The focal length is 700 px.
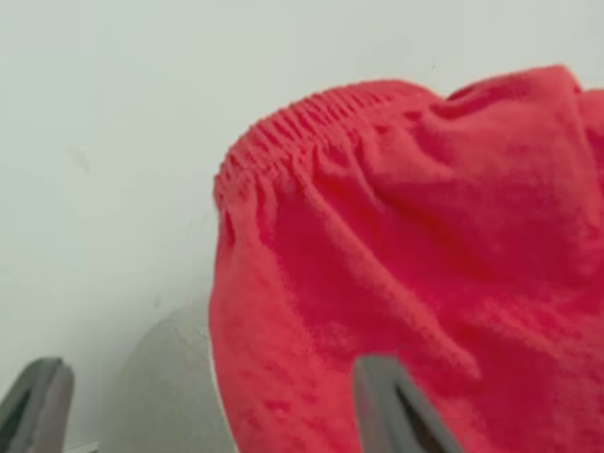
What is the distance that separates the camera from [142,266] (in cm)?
75.3

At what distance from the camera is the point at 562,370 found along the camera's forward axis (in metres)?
0.149

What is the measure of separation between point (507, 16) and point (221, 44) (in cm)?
58.5

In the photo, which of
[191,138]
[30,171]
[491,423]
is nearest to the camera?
[491,423]

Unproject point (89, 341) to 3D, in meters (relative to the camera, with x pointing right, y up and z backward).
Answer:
(-0.234, -0.127, -0.734)

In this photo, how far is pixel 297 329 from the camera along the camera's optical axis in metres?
0.152

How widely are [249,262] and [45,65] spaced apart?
490mm

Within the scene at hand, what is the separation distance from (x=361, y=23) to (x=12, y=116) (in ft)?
1.538

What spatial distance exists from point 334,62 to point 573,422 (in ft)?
2.498

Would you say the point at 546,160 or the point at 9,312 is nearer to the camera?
the point at 546,160

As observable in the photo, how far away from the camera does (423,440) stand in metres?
0.089

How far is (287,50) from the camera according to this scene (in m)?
0.801

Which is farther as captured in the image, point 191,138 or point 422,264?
point 191,138

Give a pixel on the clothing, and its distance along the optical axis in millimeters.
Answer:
[490,322], 153 millimeters

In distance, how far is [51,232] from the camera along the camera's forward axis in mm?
641

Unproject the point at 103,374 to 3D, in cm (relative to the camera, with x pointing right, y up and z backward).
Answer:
(-23.0, -17.2, -77.1)

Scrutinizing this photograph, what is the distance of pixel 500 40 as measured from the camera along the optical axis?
1.154 metres

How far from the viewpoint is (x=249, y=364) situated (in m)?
0.149
